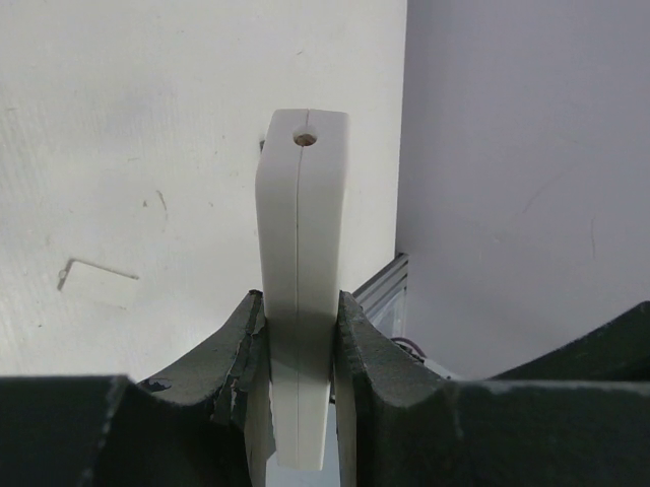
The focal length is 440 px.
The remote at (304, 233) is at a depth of 9.8cm.
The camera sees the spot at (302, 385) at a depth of 13.3cm.
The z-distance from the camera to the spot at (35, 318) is 28.6cm.
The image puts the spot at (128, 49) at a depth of 30.7cm.
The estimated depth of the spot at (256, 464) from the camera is 9.9cm.
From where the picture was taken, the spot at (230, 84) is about 39.6cm away.
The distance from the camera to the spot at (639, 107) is 61.0cm.
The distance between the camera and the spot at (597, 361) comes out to 17.2cm.
